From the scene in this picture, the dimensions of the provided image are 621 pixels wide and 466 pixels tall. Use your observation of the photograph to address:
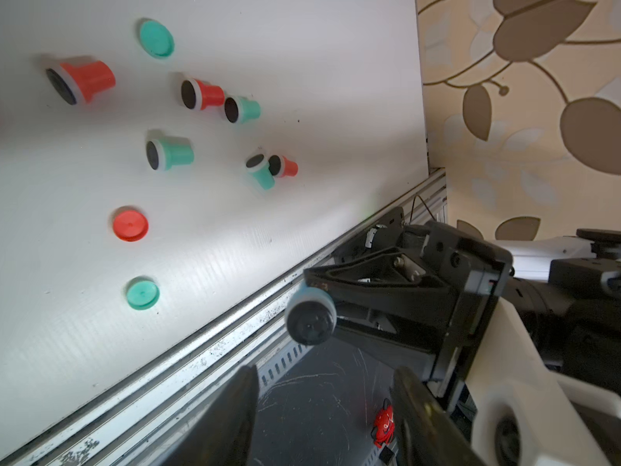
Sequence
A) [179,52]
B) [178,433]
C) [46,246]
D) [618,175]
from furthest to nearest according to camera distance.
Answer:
1. [618,175]
2. [178,433]
3. [179,52]
4. [46,246]

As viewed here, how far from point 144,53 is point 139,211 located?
13.2 cm

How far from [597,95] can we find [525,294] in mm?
464

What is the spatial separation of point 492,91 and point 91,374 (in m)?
0.73

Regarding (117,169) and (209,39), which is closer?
(117,169)

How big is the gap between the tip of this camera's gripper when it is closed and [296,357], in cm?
32.1

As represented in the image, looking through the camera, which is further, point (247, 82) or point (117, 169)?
point (247, 82)

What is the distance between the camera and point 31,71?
0.658ft

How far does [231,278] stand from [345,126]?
0.27m

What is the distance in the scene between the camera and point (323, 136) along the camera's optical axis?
376 mm

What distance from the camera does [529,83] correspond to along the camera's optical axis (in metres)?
0.46

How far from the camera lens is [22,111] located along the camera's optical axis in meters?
0.20

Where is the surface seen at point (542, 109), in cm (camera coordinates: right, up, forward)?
(43.1, 21.5, 45.5)

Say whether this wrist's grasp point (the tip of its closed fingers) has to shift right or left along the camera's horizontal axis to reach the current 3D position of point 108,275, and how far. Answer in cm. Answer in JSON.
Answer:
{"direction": "left", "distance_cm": 18.5}

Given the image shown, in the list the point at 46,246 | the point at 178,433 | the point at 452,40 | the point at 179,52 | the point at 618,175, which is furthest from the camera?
the point at 452,40

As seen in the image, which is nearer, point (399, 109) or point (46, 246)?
point (46, 246)

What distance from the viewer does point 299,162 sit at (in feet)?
1.17

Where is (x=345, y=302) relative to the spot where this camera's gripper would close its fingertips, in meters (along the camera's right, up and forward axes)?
(0.016, 0.011, 0.061)

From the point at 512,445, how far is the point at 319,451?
45.6cm

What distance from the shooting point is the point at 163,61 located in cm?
24.7

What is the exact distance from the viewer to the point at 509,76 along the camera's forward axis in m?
0.47

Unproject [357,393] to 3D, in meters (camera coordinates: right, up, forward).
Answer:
(0.092, -0.288, 0.495)

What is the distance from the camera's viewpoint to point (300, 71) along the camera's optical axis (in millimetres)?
339

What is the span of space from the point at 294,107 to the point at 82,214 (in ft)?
0.81

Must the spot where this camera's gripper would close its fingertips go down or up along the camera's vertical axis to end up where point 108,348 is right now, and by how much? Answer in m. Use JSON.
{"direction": "down", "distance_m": 0.049}

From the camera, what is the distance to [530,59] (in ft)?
1.45

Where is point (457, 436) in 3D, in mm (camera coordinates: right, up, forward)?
(36, -46, 61)
